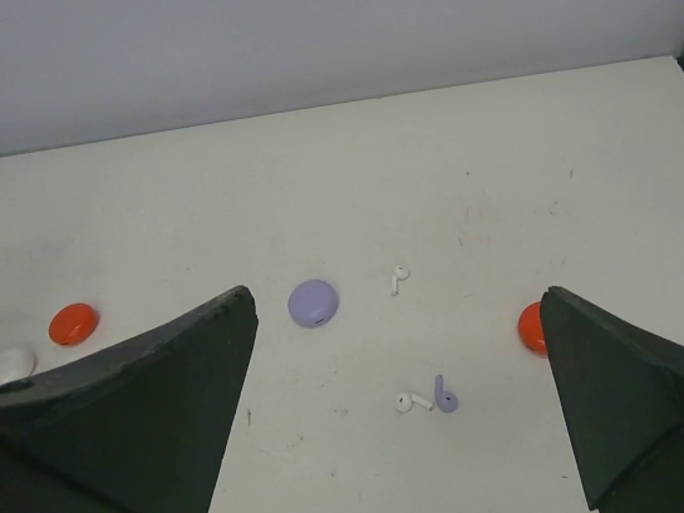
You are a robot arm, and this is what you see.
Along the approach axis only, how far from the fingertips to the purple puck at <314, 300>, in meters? 0.176 meters
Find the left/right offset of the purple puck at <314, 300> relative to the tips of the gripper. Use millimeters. 86 millimeters to the left
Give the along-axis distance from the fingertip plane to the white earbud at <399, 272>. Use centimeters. 21.0 centimeters
